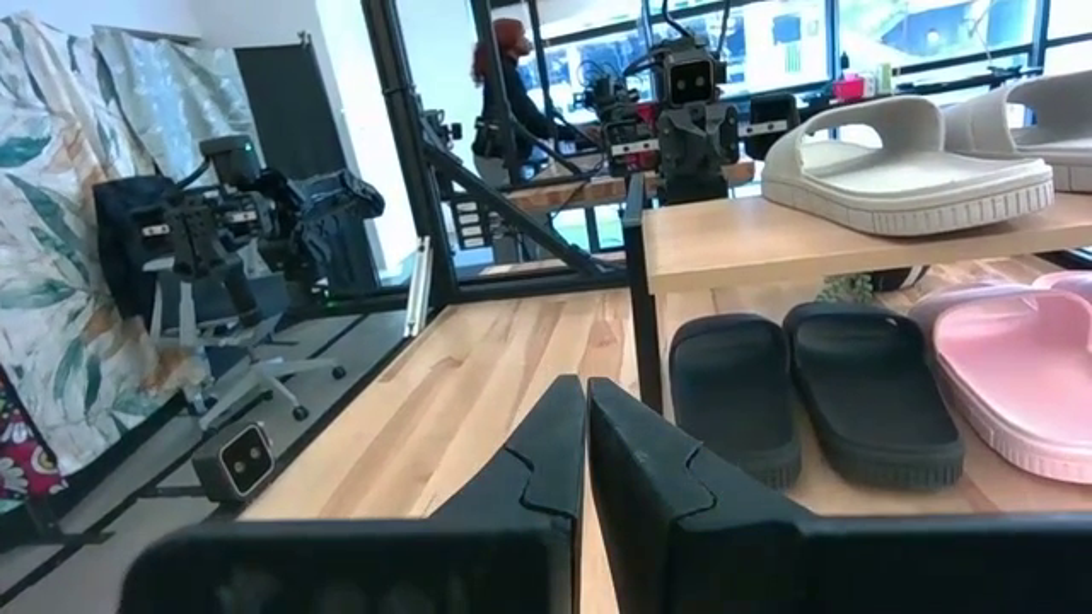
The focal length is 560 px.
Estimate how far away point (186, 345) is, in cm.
231.0
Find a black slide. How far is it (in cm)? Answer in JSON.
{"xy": [881, 420], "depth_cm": 34.8}
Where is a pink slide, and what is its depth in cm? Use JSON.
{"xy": [1010, 338], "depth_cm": 41.8}
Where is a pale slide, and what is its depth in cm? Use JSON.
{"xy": [905, 188], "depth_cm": 29.2}
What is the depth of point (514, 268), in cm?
90.4
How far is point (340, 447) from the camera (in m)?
0.493
